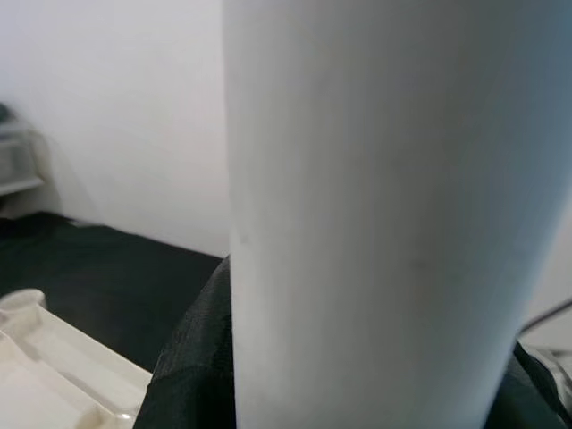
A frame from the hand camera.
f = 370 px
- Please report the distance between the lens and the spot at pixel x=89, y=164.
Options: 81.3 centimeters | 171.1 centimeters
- 81.3 centimeters
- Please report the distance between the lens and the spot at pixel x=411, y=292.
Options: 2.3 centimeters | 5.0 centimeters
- 5.0 centimeters
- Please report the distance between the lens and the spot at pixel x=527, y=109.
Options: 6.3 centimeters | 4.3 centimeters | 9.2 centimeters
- 4.3 centimeters
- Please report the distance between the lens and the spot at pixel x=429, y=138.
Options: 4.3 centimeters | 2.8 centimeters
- 4.3 centimeters
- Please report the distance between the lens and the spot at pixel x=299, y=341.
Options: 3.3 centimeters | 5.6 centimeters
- 5.6 centimeters
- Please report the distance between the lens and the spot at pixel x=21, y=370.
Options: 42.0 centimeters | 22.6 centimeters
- 42.0 centimeters
